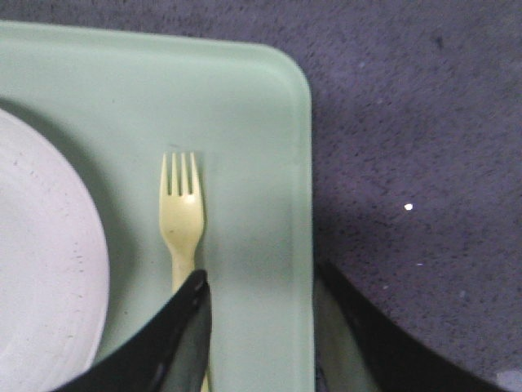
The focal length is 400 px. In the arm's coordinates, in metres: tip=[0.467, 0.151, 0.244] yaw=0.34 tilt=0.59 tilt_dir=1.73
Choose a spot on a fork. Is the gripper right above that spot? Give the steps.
Fork: at (182, 220)
Going straight down, the gripper lands at: (243, 286)
Gap right in the image ≈ -0.035 m
Gap up in the image ≈ 0.038 m
Image right, in the arm's axes = (cos(yaw), sin(yaw)) = (cos(0.34), sin(0.34)) = (0.943, 0.333)
Image up, in the arm's axes = (-sin(yaw), cos(yaw)) = (-0.333, 0.943)
Move = gap right × image right + gap up × image up = -0.035 × (0.943, 0.333) + 0.038 × (-0.333, 0.943) = (-0.046, 0.024) m
New position = tip + move = (0.467, 0.151) + (-0.046, 0.024) = (0.421, 0.175) m
Distance to move = √((-0.046)² + 0.024²) = 0.052 m
Lined up (within 0.02 m)? 0.052 ≥ 0.02, so no
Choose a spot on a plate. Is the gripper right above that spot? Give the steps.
Plate: at (53, 249)
Going straight down, the gripper lands at: (243, 286)
Gap right in the image ≈ -0.105 m
Gap up in the image ≈ 0.022 m
Image right, in the arm's axes = (cos(yaw), sin(yaw)) = (cos(0.34), sin(0.34)) = (0.943, 0.333)
Image up, in the arm's axes = (-sin(yaw), cos(yaw)) = (-0.333, 0.943)
Move = gap right × image right + gap up × image up = -0.105 × (0.943, 0.333) + 0.022 × (-0.333, 0.943) = (-0.106, -0.014) m
New position = tip + move = (0.467, 0.151) + (-0.106, -0.014) = (0.361, 0.137) m
Distance to move = √((-0.106)² + (-0.014)²) = 0.107 m
Lined up (within 0.02 m)? 0.107 ≥ 0.02, so no
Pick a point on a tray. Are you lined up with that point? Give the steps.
Tray: at (118, 98)
Going straight down, the gripper lands at: (243, 286)
Gap right in the image ≈ -0.074 m
Gap up in the image ≈ 0.111 m
Image right, in the arm's axes = (cos(yaw), sin(yaw)) = (cos(0.34), sin(0.34)) = (0.943, 0.333)
Image up, in the arm's axes = (-sin(yaw), cos(yaw)) = (-0.333, 0.943)
Move = gap right × image right + gap up × image up = -0.074 × (0.943, 0.333) + 0.111 × (-0.333, 0.943) = (-0.107, 0.080) m
New position = tip + move = (0.467, 0.151) + (-0.107, 0.080) = (0.360, 0.231) m
Distance to move = √((-0.107)² + 0.080²) = 0.134 m
Lined up (within 0.02 m)? 0.134 ≥ 0.02, so no
